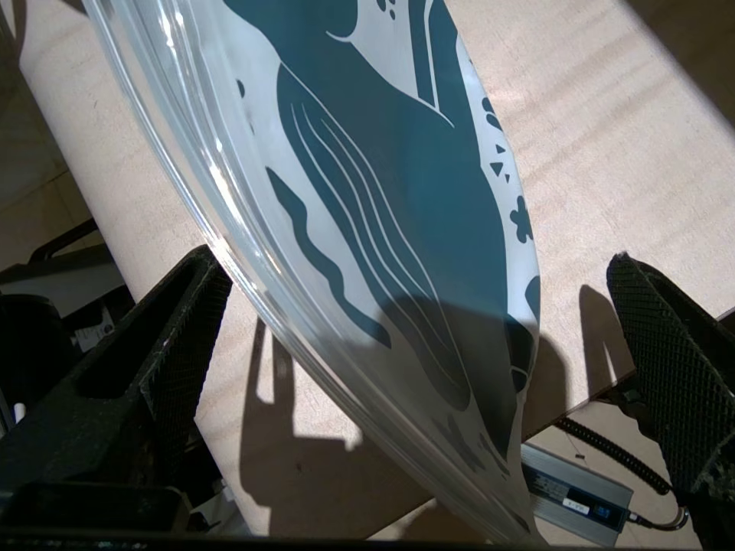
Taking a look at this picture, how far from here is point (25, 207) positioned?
111.6cm

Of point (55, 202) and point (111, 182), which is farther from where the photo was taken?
point (55, 202)

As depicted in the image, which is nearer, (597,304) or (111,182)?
(597,304)

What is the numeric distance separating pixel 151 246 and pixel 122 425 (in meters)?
0.122

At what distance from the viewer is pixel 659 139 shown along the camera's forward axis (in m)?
0.161

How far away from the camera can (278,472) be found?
16.0 cm

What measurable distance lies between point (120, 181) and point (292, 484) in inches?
4.94

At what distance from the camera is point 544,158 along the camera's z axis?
16.5cm

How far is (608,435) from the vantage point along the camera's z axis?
0.864m

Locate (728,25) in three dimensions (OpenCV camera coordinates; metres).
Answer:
(0.125, -0.087, 0.165)

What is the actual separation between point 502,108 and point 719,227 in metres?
0.081

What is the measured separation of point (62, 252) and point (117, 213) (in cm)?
74.6

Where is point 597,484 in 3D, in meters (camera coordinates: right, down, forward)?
(0.396, 0.358, 0.826)

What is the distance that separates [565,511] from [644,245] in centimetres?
82.9

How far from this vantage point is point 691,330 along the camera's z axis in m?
0.089

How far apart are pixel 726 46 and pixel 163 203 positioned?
0.205 metres

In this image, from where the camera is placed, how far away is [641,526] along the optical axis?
2.724ft

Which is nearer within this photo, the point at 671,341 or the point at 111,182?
the point at 671,341

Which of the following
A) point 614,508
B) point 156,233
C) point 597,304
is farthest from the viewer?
point 614,508

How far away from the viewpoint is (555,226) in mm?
161

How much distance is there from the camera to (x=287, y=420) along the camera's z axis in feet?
0.531

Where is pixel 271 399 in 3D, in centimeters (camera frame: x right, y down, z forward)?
(-3.1, 4.1, 16.4)

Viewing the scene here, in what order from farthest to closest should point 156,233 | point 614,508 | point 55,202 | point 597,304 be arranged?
point 55,202
point 614,508
point 156,233
point 597,304
